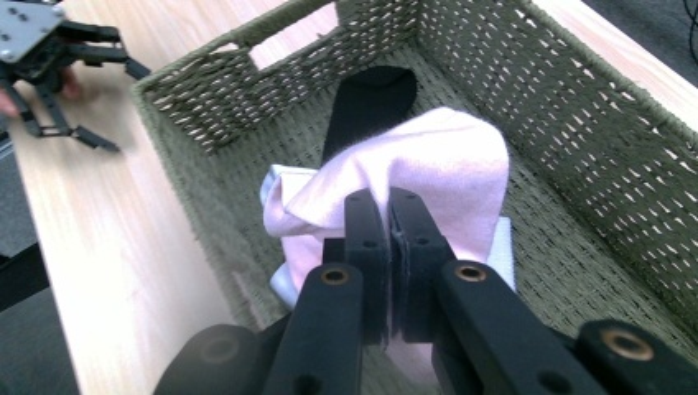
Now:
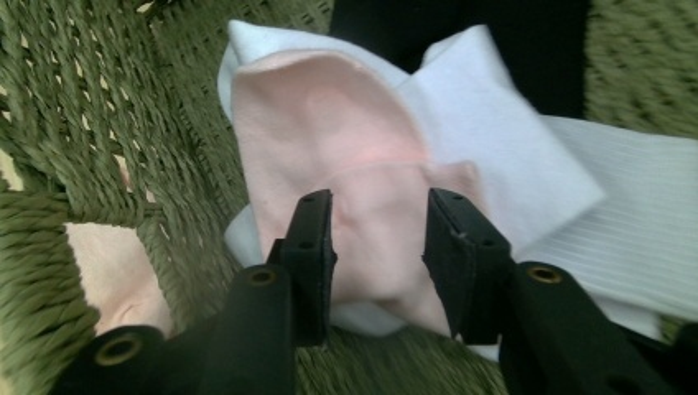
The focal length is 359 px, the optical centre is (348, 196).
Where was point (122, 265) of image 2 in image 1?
[191, 311]
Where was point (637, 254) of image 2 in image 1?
hidden
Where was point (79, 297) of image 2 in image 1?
[242, 295]
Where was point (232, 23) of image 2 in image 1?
[273, 165]
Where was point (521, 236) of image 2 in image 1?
hidden
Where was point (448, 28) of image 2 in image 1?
hidden
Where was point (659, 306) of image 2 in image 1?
hidden
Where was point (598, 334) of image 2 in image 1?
on the gripper
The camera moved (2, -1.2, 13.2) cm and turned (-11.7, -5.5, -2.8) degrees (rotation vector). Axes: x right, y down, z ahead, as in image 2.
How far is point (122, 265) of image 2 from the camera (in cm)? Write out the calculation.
Same point in image 1: (191, 311)
Lens distortion: small
Without the rotation = (191, 311) rotated by (11.7, 5.5, 2.8) degrees = (233, 225)
Shift in x = 233 − 122 = 111 px
Pixels from centre = 233 − 348 = -115 px
Depth = (focal length × move right − pixels from centre × move ahead) ÷ shift = (359 × 2 − (-115) × 13.2) ÷ 111 = (718 − (-1518)) ÷ 111 = 2236 ÷ 111 = 20.1 cm
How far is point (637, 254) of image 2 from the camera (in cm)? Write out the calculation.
Same point in image 1: hidden, so can't triangulate
Depth by eye ≈ 12.9 cm
